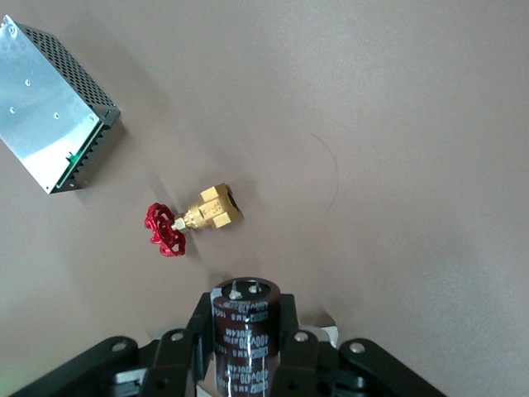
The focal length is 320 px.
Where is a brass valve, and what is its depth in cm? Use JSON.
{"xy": [194, 222], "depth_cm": 27.7}
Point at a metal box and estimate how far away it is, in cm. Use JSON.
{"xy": [54, 107], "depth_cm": 28.2}
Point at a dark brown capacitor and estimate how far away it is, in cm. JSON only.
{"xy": [244, 347], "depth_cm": 12.9}
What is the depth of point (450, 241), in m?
0.246
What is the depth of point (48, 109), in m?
0.285
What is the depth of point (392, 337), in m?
0.272
